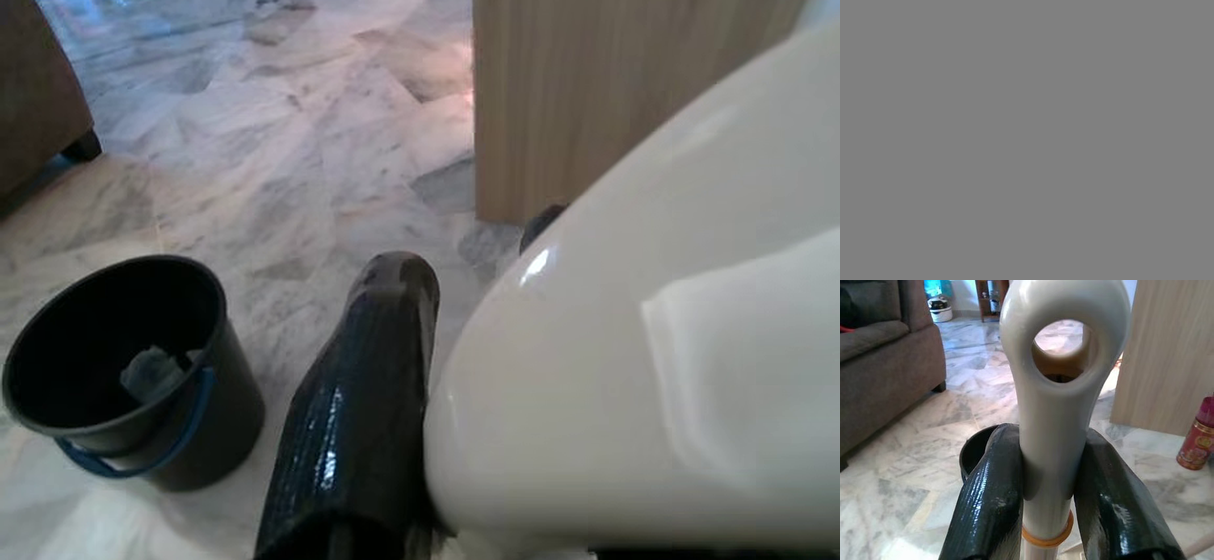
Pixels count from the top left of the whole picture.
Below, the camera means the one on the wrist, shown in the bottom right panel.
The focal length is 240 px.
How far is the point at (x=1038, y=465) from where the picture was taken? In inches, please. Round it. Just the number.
3
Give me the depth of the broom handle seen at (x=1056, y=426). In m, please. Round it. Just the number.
0.06
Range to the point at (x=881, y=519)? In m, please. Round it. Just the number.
0.93
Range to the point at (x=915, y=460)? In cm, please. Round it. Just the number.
117
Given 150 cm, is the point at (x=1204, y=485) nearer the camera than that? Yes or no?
Yes.
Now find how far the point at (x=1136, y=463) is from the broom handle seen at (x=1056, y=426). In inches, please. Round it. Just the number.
45
